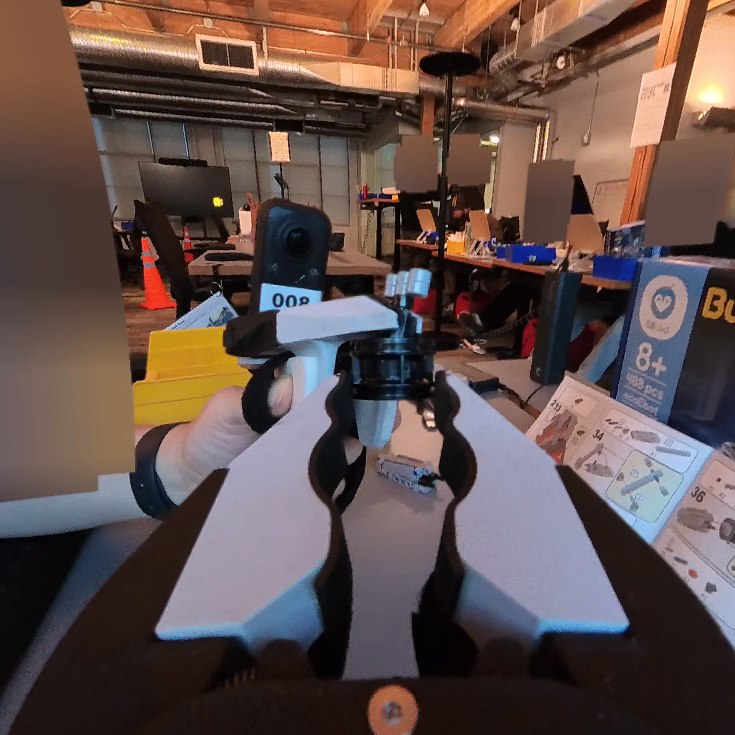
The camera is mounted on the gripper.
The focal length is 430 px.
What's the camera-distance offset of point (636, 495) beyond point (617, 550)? roughly 0.208m
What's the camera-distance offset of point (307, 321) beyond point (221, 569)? roughly 0.105m
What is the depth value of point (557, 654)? roughly 0.054m
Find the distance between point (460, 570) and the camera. roughly 0.067m
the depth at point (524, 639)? roughly 0.057m
